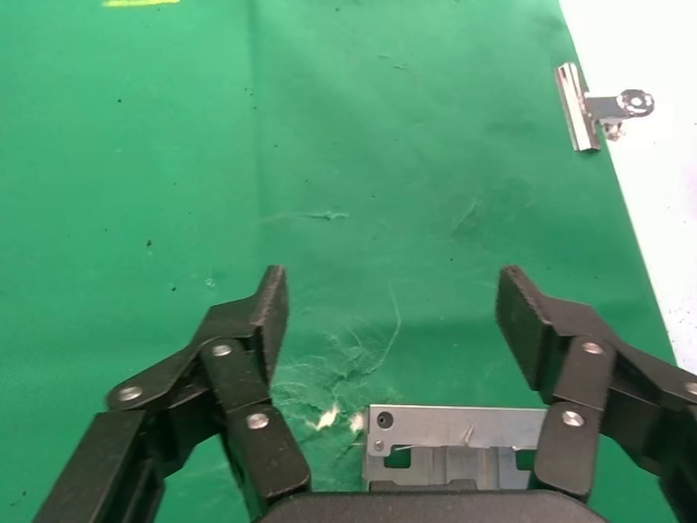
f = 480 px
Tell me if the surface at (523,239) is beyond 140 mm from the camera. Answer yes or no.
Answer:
Yes
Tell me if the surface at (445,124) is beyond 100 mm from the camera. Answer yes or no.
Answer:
Yes
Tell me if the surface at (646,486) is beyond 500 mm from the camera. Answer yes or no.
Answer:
No
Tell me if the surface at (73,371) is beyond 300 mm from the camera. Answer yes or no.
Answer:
No
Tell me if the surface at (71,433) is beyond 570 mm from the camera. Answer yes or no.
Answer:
No
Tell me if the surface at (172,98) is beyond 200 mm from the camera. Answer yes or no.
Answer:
Yes
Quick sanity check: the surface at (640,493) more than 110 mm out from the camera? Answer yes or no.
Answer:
Yes
